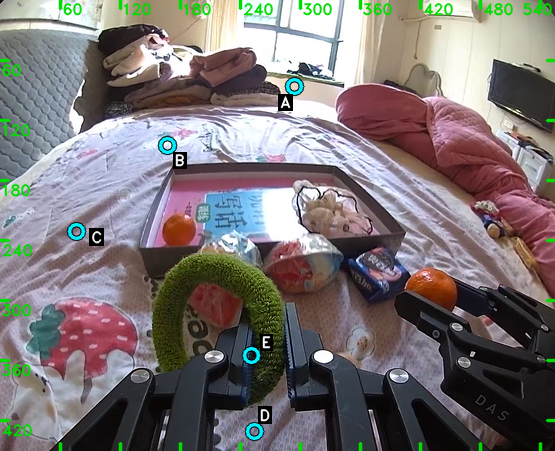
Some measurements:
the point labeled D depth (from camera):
116mm
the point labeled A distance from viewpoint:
2631mm
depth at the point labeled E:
85mm
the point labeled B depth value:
532mm
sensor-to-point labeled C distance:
246mm
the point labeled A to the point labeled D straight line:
3130mm
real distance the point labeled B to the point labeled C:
350mm
